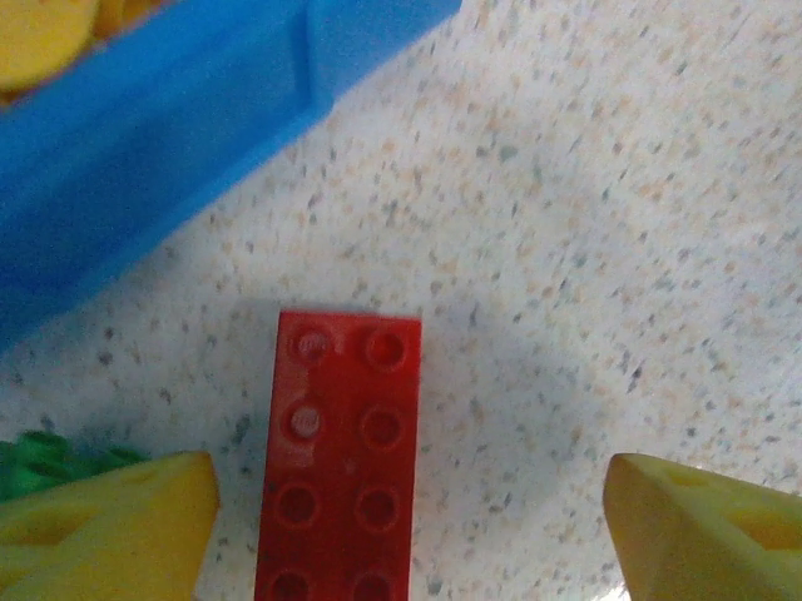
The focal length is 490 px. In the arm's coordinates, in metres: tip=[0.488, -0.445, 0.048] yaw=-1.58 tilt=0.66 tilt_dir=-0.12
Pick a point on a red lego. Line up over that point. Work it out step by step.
Red lego: at (335, 535)
Spot straight below the gripper: (404, 472)
Error right in the image ~ -0.014 m
Error up in the image ~ -0.012 m
Image right, in the arm's axes = (cos(yaw), sin(yaw)) = (cos(-1.58), sin(-1.58)) = (-0.009, -1.000)
Image up, in the arm's axes = (-sin(yaw), cos(yaw)) = (1.000, -0.009)
Move = error right * image right + error up * image up = -0.014 * (-0.009, -1.000) + (-0.012) * (1.000, -0.009) = (-0.012, 0.014) m
Goal = tip + move = (0.488, -0.445) + (-0.012, 0.014) = (0.476, -0.431) m
Length of the move = sqrt((-0.012)**2 + 0.014**2) = 0.018 m
Lined up before the move (within 0.02 m)? 0.018 < 0.02, so yes
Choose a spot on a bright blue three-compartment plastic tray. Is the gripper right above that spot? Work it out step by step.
Bright blue three-compartment plastic tray: at (120, 149)
Spot straight below the gripper: (404, 472)
Error right in the image ~ -0.048 m
Error up in the image ~ 0.055 m
Image right, in the arm's axes = (cos(yaw), sin(yaw)) = (cos(-1.58), sin(-1.58)) = (-0.009, -1.000)
Image up, in the arm's axes = (-sin(yaw), cos(yaw)) = (1.000, -0.009)
Move = error right * image right + error up * image up = -0.048 * (-0.009, -1.000) + 0.055 * (1.000, -0.009) = (0.055, 0.048) m
Goal = tip + move = (0.488, -0.445) + (0.055, 0.048) = (0.543, -0.397) m
Length of the move = sqrt(0.055**2 + 0.048**2) = 0.073 m
Lined up (within 0.02 m)? 0.073 >= 0.02, so no
